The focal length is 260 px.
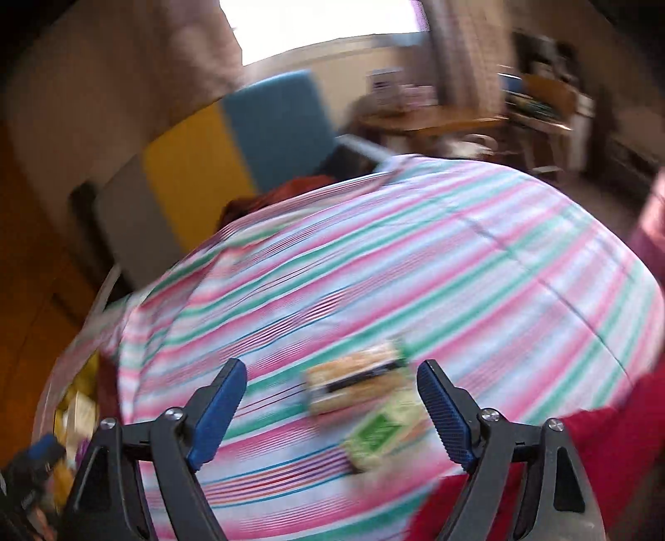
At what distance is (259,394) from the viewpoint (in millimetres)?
258

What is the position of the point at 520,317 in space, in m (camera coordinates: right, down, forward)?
(0.208, 0.028, 0.224)

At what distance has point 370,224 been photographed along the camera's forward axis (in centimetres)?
41.4

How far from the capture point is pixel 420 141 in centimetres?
71.4

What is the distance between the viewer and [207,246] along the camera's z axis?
0.494 m

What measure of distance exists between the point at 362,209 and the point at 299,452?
15.75 inches

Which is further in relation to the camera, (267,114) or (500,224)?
(267,114)

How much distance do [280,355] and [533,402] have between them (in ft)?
0.900

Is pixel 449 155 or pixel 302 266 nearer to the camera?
pixel 302 266

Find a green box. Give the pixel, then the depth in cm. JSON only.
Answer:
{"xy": [380, 433], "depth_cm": 17.1}

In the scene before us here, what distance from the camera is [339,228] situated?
428 millimetres

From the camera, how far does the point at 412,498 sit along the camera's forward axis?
0.480ft

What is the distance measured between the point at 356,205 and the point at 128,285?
112.6 cm

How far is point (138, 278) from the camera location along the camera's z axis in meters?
0.935

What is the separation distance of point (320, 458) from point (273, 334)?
16.5cm

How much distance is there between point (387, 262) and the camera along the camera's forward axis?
0.343 m

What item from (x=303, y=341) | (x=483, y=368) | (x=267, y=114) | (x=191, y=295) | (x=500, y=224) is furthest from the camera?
(x=267, y=114)

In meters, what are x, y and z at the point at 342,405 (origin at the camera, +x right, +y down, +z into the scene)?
(0.010, 0.104, 0.219)
